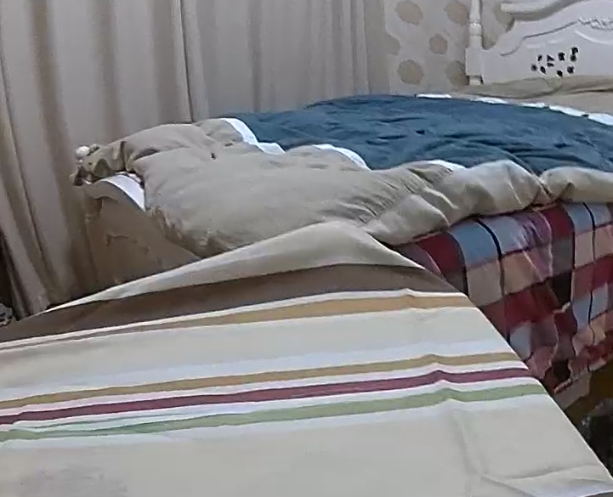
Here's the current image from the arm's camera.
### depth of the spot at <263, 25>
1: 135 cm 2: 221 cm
2

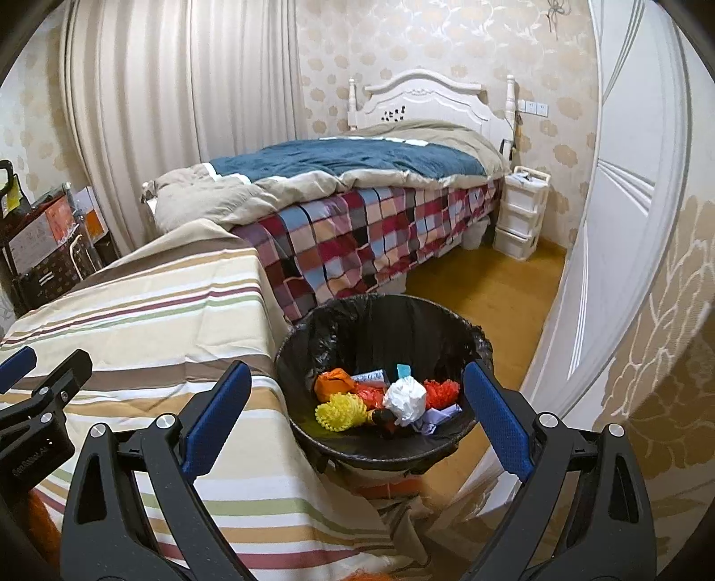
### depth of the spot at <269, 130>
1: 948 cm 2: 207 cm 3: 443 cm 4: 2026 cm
2

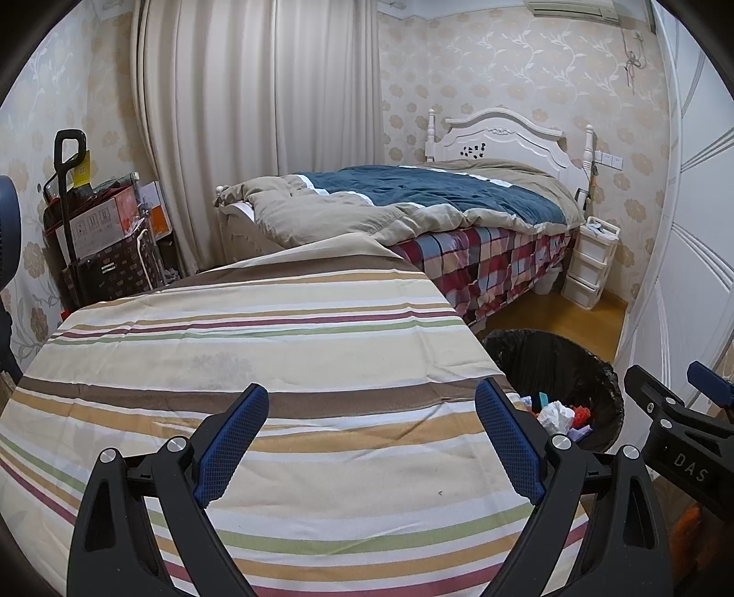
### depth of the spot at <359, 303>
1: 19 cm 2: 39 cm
2

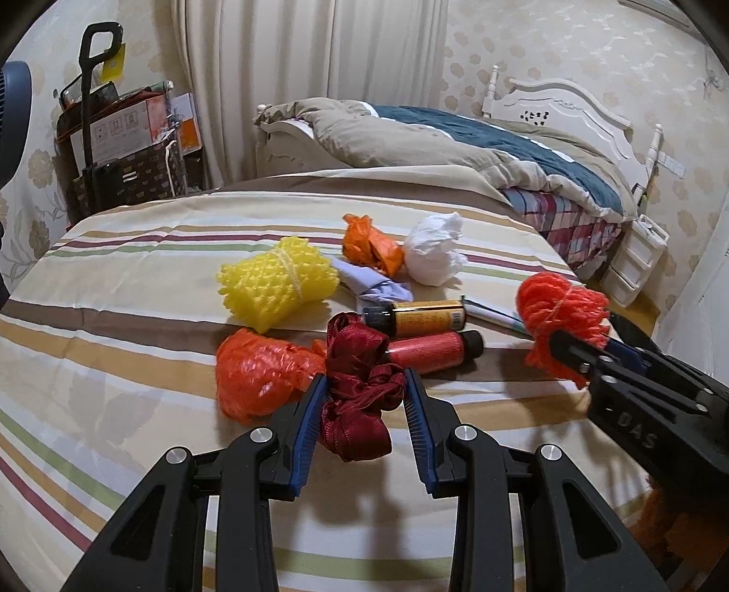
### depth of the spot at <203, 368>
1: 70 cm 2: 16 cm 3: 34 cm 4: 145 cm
2

